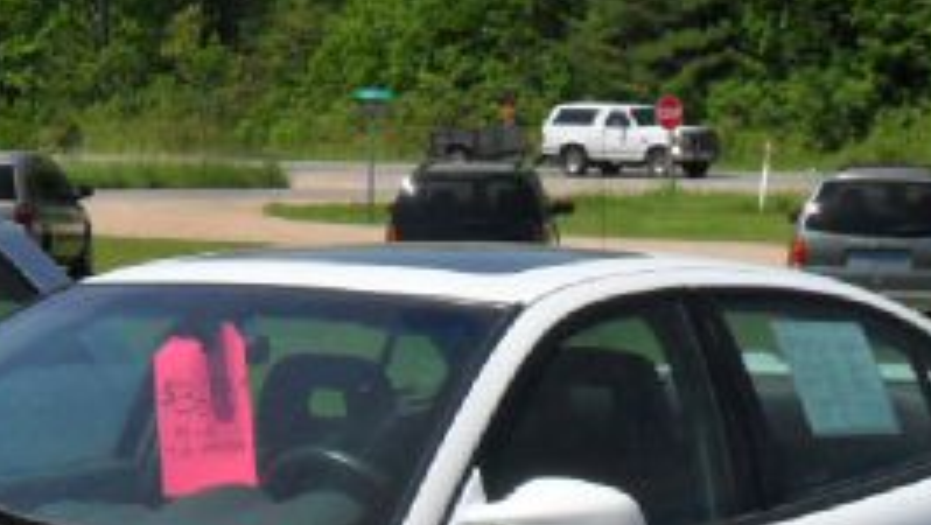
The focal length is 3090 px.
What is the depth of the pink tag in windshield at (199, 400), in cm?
552.3
